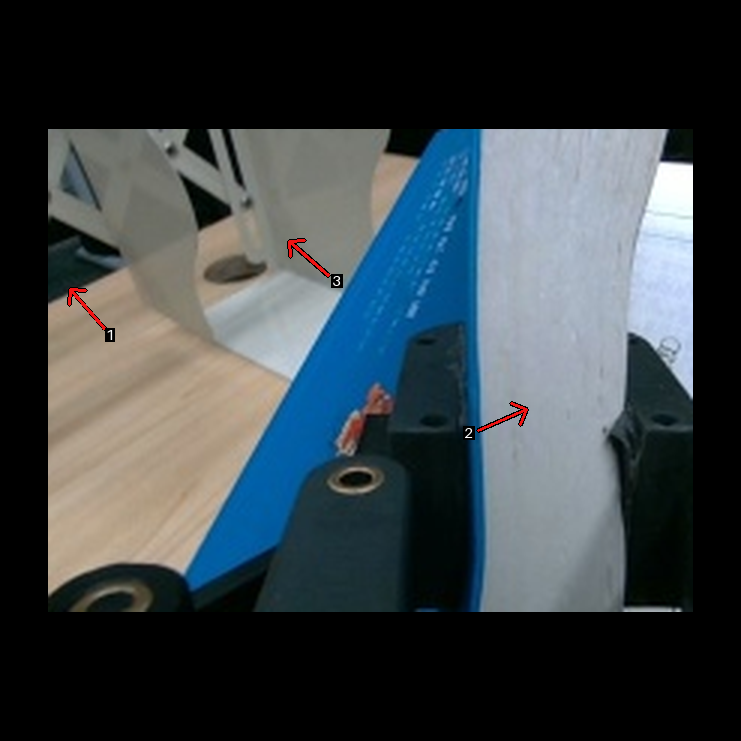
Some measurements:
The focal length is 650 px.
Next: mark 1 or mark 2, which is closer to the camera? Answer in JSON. {"estimate": "mark 2"}
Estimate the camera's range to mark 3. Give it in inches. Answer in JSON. {"estimate_in": 18.4}
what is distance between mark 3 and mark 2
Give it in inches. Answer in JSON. {"estimate_in": 16.1}
